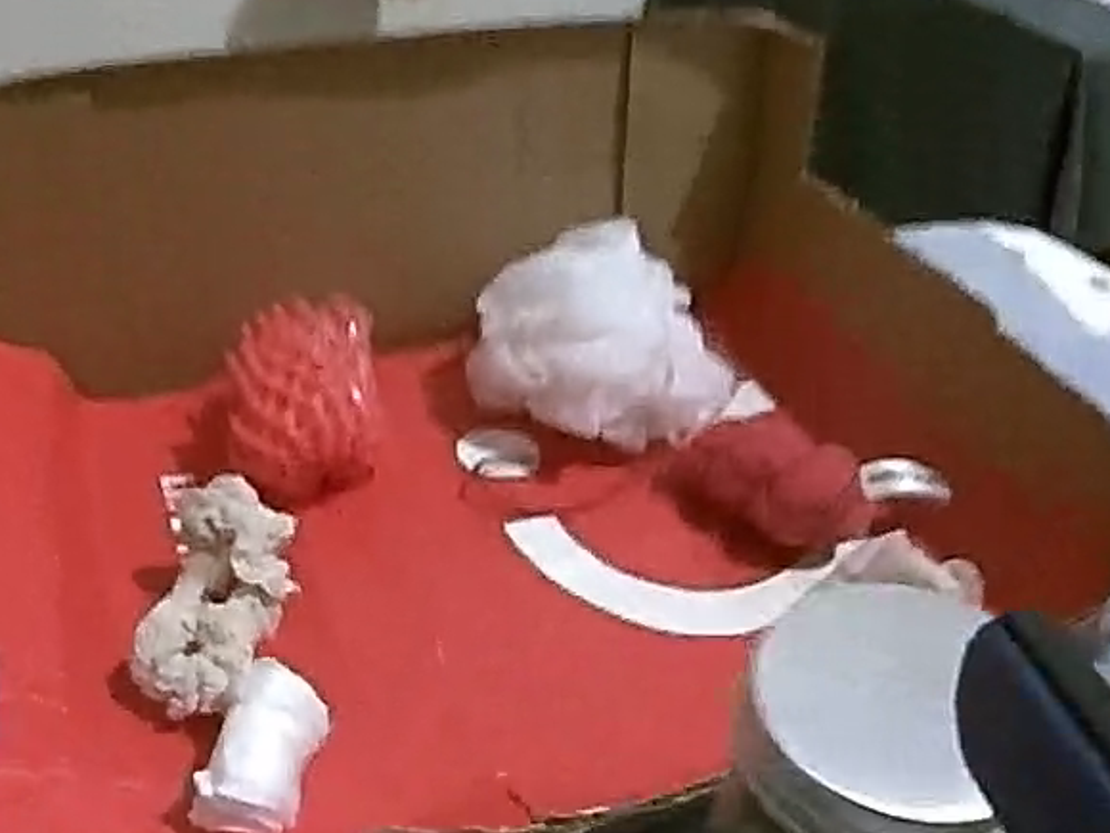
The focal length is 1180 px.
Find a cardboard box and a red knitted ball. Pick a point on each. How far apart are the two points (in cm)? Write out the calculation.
Cardboard box: at (123, 213), depth ≈ 42.6 cm
Red knitted ball: at (303, 429), depth ≈ 38.4 cm
Difference in the image plane ≈ 10.6 cm
Depth difference = 42.6 - 38.4 = 4.2 cm
Straight-line distance = √(difference in the image plane² + depth difference²) = √(10.6² + 4.2²) = 11.4 cm
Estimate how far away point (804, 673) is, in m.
0.187
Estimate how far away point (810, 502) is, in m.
0.374
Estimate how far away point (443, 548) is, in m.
0.388
